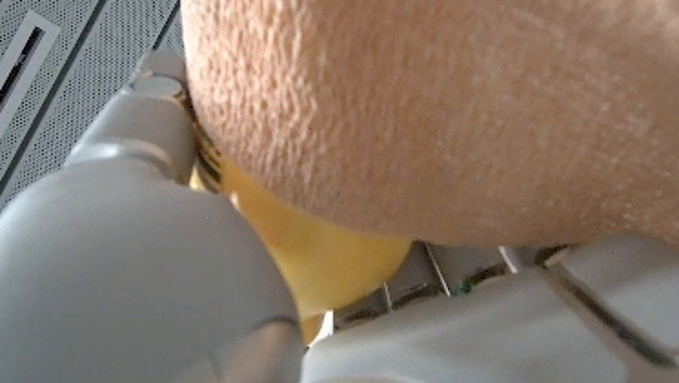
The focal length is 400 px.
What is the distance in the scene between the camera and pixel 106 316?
0.05 m

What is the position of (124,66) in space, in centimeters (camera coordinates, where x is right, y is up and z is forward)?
(-66.9, 35.8, 131.3)

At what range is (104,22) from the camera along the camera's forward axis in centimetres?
122.5

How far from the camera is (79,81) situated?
122.4 cm

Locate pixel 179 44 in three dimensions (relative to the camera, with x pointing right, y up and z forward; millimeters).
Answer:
(-543, 459, 1424)

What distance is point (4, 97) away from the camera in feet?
3.62

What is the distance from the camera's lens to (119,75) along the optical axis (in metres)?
1.31

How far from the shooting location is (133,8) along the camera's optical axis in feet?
4.18

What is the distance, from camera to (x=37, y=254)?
0.158 ft

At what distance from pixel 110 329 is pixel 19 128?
140.0 centimetres

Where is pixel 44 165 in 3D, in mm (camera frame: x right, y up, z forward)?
(-855, 69, 1228)

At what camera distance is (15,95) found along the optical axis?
111.9 centimetres

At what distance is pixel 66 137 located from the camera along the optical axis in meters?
1.25
